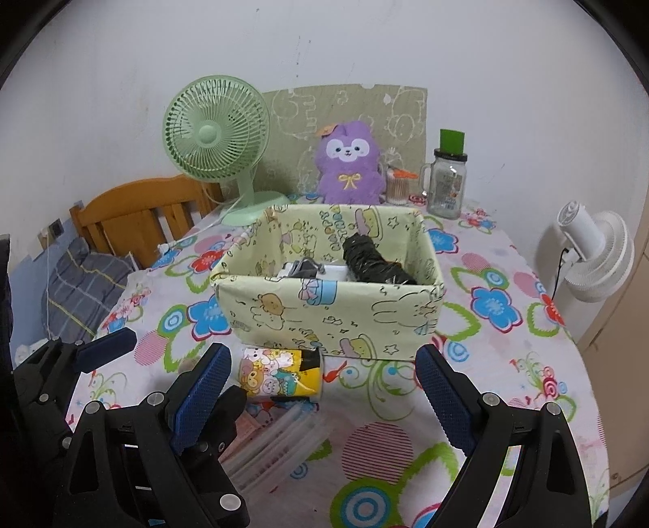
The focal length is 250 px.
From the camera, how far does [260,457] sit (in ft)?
0.541

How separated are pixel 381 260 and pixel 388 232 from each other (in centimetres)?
4.7

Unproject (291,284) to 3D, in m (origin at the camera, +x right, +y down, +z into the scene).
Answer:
(-0.023, 0.005, 0.187)

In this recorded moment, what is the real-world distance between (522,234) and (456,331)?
600mm

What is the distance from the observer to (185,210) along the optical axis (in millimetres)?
692

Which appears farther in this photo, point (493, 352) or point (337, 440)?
point (493, 352)

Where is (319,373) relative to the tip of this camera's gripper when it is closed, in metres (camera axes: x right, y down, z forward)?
(-0.004, 0.046, 0.077)

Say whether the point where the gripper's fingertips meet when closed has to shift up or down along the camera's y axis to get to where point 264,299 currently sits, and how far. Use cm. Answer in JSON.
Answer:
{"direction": "up", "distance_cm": 2.0}

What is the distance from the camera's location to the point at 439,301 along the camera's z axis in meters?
0.174

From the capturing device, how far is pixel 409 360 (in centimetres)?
22.2

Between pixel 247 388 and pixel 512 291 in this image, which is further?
pixel 512 291

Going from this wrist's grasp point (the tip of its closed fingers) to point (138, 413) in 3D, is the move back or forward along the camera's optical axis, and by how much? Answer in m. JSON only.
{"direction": "back", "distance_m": 0.072}

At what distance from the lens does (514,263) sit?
0.339 m

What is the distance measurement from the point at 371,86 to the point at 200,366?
61.6 cm

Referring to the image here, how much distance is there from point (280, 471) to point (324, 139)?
1.891 feet

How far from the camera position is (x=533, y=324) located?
0.237 meters

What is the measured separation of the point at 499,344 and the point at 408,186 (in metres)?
0.409

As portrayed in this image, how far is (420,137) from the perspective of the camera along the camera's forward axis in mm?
499

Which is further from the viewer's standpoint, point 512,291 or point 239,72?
point 239,72

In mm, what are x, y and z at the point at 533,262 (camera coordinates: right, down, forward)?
(716, -55, 623)

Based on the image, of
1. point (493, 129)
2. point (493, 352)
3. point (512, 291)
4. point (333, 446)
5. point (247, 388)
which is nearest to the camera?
point (333, 446)

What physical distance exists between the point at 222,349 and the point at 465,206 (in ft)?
2.034

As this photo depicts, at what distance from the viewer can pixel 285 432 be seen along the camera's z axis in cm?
18.3

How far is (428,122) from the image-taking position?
471 mm

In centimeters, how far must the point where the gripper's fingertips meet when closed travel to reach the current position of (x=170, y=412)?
8.5

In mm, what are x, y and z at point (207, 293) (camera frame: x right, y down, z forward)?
(-170, 23, 342)

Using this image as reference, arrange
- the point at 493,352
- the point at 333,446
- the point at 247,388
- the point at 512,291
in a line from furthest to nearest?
the point at 512,291, the point at 493,352, the point at 247,388, the point at 333,446
